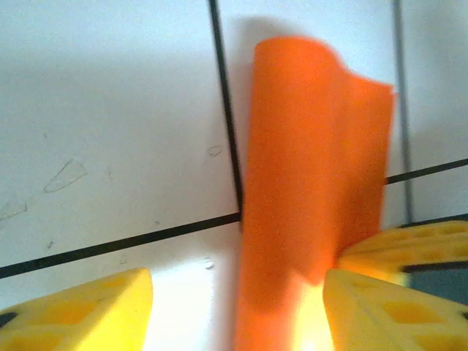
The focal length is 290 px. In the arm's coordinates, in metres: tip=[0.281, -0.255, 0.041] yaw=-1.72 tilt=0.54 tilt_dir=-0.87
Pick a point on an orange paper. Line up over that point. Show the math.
Orange paper: pixel (320, 117)
Spot straight below the gripper: (208, 252)
Offset right in the image ≈ 0.039 m
Offset up in the image ≈ 0.056 m
Image right, in the arm's axes = (cos(yaw), sin(yaw)) = (cos(-1.72), sin(-1.72)) = (-0.149, -0.989)
Image up, in the arm's axes = (-sin(yaw), cos(yaw)) = (0.989, -0.149)
Move = offset right * image right + offset up * image up = 0.039 * (-0.149, -0.989) + 0.056 * (0.989, -0.149) = (0.050, -0.047) m
New position = tip + move = (0.281, -0.255) + (0.050, -0.047) = (0.331, -0.302) m
Length of the move = sqrt(0.050^2 + (-0.047)^2) = 0.069 m
Lined up before the move (within 0.02 m)? 0.069 >= 0.02, so no
